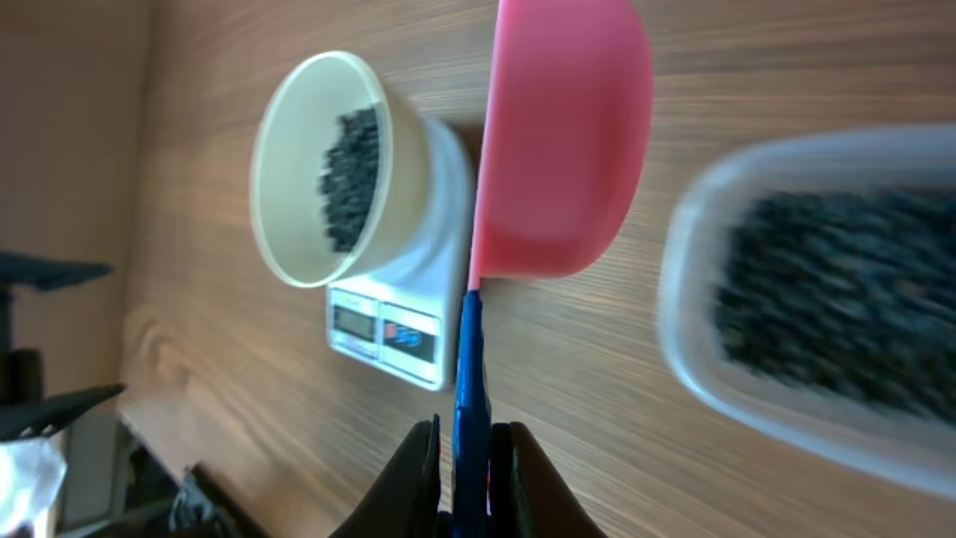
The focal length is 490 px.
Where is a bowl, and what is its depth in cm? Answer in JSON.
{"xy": [333, 87], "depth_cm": 37.6}
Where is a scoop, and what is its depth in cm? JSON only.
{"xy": [569, 96], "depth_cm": 10.7}
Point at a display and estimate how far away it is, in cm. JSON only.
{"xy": [356, 323], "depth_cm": 44.1}
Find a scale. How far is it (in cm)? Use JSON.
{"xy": [393, 307], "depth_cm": 40.5}
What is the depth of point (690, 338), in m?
0.217
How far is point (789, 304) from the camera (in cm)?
21.2
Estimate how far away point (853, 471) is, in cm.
23.0
